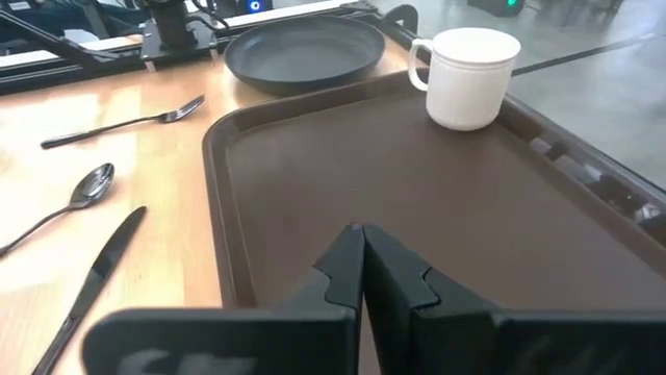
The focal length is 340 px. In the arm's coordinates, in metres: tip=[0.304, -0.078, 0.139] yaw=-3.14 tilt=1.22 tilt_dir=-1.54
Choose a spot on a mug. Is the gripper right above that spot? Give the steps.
Mug: pixel (472, 51)
Spot straight below the gripper: below the image
Gap right in the image ≈ 0.128 m
Gap up in the image ≈ 0.279 m
Image right, in the arm's axes = (cos(yaw), sin(yaw)) = (cos(-3.14), sin(-3.14)) = (-1.000, -0.002)
Image up, in the arm's axes = (-sin(yaw), cos(yaw)) = (0.002, -1.000)
Move = gap right × image right + gap up × image up = 0.128 × (-1.000, -0.002) + 0.279 × (0.002, -1.000) = (-0.127, -0.279) m
Goal = tip + move = (0.304, -0.078) + (-0.127, -0.279) = (0.177, -0.357) m
Length of the move = √((-0.127)² + (-0.279)²) = 0.307 m
Lined up (within 0.02 m)? 0.307 ≥ 0.02, so no
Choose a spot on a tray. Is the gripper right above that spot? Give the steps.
Tray: pixel (334, 157)
Spot straight below the gripper: below the image
Gap right in the image ≈ -0.020 m
Gap up in the image ≈ 0.233 m
Image right, in the arm's axes = (cos(yaw), sin(yaw)) = (cos(-3.14), sin(-3.14)) = (-1.000, -0.002)
Image up, in the arm's axes = (-sin(yaw), cos(yaw)) = (0.002, -1.000)
Move = gap right × image right + gap up × image up = -0.020 × (-1.000, -0.002) + 0.233 × (0.002, -1.000) = (0.020, -0.233) m
Goal = tip + move = (0.304, -0.078) + (0.020, -0.233) = (0.324, -0.311) m
Length of the move = √(0.020² + (-0.233)²) = 0.234 m
Lined up (within 0.02 m)? 0.234 ≥ 0.02, so no
